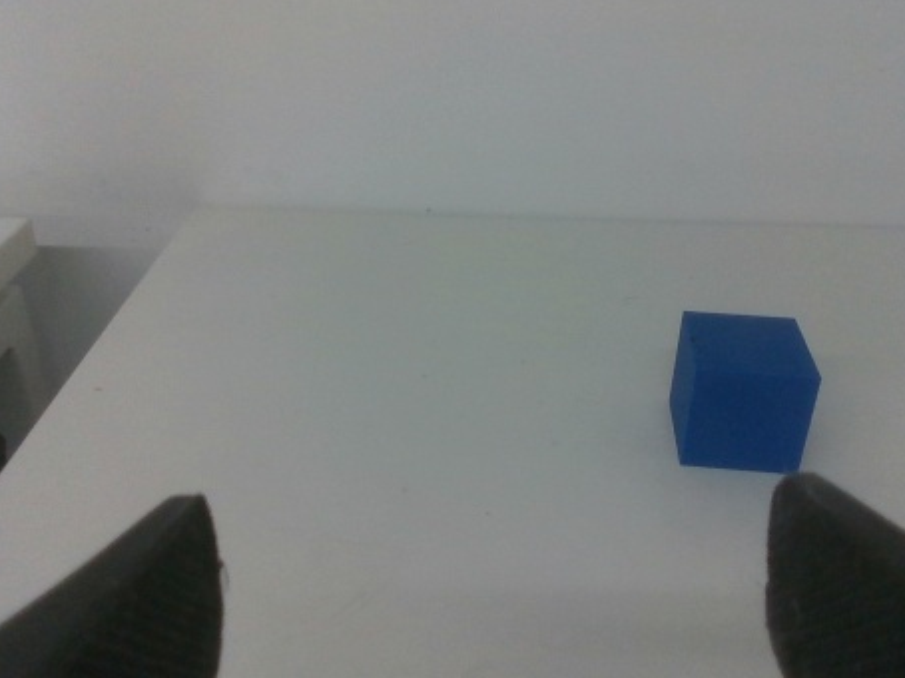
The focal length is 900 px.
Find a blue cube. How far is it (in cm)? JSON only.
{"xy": [744, 379], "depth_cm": 36.4}
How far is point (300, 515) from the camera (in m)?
0.365
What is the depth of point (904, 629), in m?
0.086
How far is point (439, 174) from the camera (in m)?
0.612
